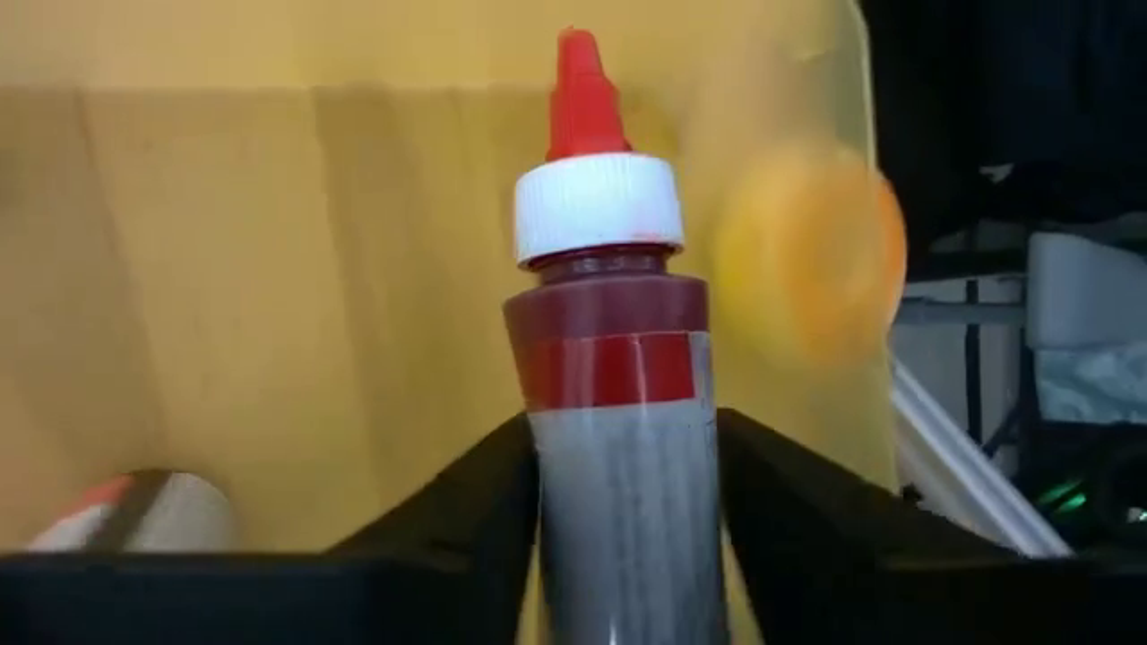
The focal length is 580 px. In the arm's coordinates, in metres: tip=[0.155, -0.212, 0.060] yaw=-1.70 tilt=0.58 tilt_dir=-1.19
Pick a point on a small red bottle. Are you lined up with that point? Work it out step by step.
Small red bottle: pixel (606, 328)
Where the gripper would land: (502, 380)
Error right in the picture ≈ -0.019 m (as if seen from straight overhead; perspective puts the point's pixel right of the landing spot)
Error up in the picture ≈ 0.021 m
Picture right, in the arm's axes = (cos(yaw), sin(yaw)) = (cos(-1.70), sin(-1.70)) = (-0.129, -0.992)
Picture up, in the arm's axes = (-sin(yaw), cos(yaw)) = (0.992, -0.129)
Move = error right · picture right + error up · picture up = -0.019 · (-0.129, -0.992) + 0.021 · (0.992, -0.129) = (0.023, 0.016) m
Target = tip + move = (0.155, -0.212) + (0.023, 0.016) = (0.178, -0.196) m
Distance to move = √(0.023² + 0.016²) = 0.028 m
Lined up (within 0.02 m)? 0.028 ≥ 0.02, so no
